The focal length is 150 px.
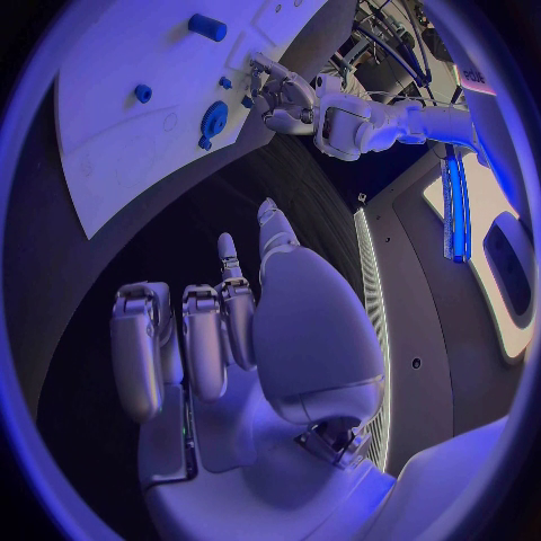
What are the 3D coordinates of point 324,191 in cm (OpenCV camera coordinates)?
(87.1, -95.9, 207.2)

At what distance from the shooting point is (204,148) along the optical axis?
0.803ft

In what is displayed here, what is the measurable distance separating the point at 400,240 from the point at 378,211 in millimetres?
900

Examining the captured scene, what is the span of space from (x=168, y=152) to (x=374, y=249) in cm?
238.7

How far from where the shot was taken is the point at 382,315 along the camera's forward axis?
128.0cm

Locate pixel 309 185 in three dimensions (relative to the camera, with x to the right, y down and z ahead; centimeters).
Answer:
(54.4, -85.9, 175.4)

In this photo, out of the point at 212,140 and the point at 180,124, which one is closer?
the point at 180,124

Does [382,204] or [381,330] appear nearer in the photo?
[381,330]

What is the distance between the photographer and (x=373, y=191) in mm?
2441

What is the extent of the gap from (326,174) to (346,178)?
41.2cm

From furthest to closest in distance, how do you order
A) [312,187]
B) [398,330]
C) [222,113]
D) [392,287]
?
[312,187] → [392,287] → [398,330] → [222,113]

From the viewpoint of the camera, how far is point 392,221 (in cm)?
177.3

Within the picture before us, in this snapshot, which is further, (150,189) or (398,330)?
(398,330)

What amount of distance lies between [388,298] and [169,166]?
1890mm

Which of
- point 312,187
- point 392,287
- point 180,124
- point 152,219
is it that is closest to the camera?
point 180,124

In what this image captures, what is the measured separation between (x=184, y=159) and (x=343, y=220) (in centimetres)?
238.9

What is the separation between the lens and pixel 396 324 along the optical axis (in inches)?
43.52

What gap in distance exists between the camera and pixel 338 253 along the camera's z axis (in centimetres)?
158.0

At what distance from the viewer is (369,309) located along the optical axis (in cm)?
143.4

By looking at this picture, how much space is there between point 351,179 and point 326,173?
509 millimetres

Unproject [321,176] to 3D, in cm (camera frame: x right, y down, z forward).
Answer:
(96.3, -130.8, 233.9)

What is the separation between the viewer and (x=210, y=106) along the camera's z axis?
0.187 metres

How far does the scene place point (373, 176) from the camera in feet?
7.608
